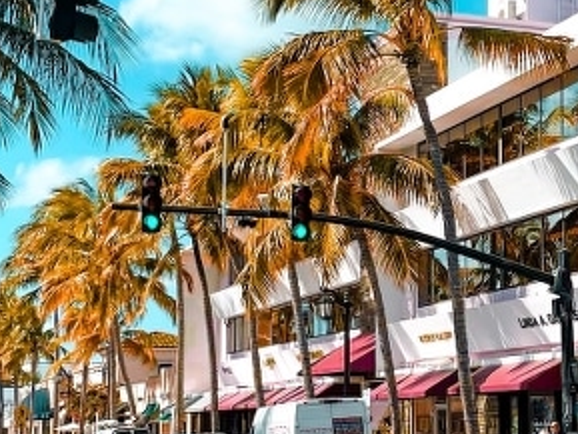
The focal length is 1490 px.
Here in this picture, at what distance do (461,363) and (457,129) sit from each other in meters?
10.3

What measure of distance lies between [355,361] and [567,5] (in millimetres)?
12872

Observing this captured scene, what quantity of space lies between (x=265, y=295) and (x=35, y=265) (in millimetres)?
33936

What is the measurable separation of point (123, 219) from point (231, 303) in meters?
11.7

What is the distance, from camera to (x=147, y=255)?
208 ft

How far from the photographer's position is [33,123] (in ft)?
86.0

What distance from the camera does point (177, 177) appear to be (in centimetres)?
5060

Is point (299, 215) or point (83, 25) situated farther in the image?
point (299, 215)

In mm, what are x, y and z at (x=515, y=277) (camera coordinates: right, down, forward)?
(5554, 1476, 36379)

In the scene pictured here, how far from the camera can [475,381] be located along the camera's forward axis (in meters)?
35.9

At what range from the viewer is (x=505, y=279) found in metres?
37.1

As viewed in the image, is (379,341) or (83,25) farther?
(379,341)

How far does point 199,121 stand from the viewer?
152 feet

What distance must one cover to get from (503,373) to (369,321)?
14193 millimetres

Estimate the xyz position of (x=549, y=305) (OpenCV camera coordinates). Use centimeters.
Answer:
(600, 203, 3409)

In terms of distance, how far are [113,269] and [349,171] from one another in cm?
2384

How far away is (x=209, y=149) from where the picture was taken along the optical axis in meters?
44.9

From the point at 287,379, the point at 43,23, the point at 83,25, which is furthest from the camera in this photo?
the point at 287,379

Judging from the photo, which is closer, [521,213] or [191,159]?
[521,213]

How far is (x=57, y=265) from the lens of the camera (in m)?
69.5

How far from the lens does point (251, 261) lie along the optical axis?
42415 mm

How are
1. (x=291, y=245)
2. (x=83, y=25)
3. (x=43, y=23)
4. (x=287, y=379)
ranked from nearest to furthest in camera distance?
1. (x=83, y=25)
2. (x=43, y=23)
3. (x=291, y=245)
4. (x=287, y=379)

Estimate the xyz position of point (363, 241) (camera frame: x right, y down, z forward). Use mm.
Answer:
(1898, 615, 38286)
